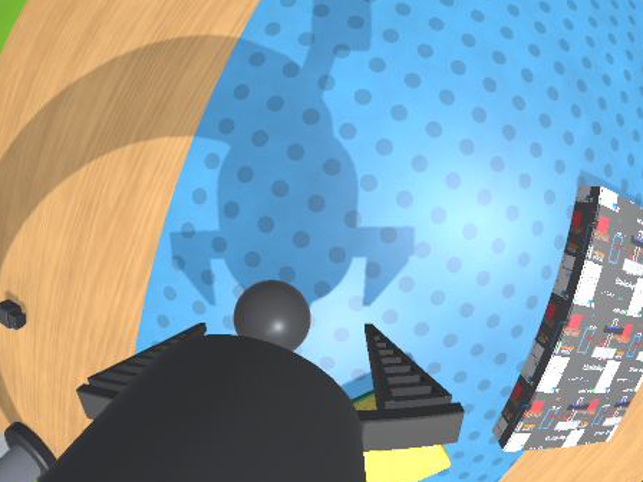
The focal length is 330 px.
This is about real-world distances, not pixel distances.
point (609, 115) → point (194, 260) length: 29 cm
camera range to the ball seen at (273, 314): 15 cm
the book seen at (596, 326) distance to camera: 15 cm
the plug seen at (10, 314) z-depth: 18 cm
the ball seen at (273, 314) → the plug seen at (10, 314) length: 24 cm
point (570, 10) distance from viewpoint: 14 cm
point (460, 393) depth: 19 cm
